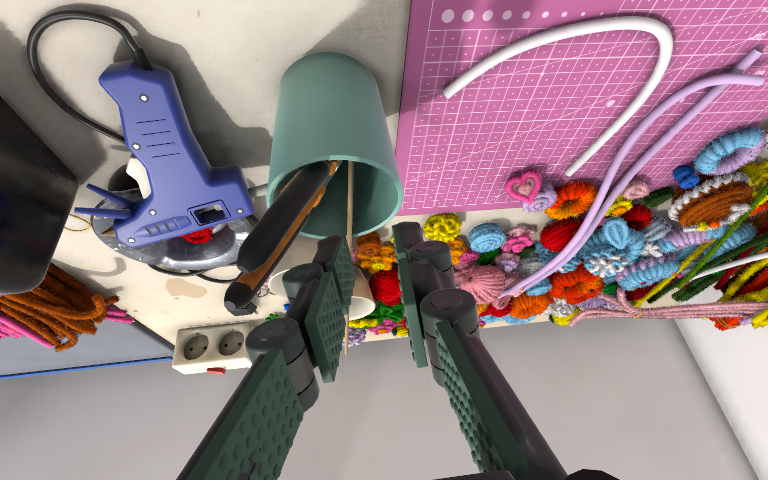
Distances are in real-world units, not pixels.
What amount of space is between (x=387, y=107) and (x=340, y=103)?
71 mm

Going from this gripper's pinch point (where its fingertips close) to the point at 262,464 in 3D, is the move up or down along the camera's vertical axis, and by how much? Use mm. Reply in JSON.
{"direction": "down", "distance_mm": 38}

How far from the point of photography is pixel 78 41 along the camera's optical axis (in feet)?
0.67

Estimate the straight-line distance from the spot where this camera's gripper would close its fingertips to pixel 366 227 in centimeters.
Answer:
7.0

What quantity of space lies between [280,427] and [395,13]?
20.6 cm

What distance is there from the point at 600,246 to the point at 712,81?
7.15 inches

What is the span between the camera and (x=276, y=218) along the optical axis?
0.15 m

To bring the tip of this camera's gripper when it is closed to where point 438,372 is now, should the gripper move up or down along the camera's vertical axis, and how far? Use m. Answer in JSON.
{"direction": "down", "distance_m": 0.025}

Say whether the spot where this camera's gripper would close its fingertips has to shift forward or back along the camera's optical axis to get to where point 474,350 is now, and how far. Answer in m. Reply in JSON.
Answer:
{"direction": "back", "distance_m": 0.079}

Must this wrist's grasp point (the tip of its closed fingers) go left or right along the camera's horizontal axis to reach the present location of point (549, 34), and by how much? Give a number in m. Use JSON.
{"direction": "right", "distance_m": 0.100}

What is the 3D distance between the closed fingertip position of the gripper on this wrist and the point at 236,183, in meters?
0.13

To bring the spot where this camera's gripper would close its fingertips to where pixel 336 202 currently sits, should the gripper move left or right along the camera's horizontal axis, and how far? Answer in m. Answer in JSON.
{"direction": "left", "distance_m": 0.025}

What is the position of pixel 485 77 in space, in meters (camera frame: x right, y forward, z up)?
(0.065, 0.250, 0.104)

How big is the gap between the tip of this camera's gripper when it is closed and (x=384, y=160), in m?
0.06

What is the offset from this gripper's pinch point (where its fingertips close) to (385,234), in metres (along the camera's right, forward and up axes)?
(0.007, 0.231, 0.019)

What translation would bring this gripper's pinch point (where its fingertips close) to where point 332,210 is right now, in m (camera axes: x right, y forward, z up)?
(-0.027, 0.076, 0.032)

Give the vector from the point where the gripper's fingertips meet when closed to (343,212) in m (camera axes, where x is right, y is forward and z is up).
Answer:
(-0.020, 0.075, 0.031)

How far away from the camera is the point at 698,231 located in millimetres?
386

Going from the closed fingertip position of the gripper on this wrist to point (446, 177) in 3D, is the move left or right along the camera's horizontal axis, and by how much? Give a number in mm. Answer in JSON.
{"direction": "right", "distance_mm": 58}

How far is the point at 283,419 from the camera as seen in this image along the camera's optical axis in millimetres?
102
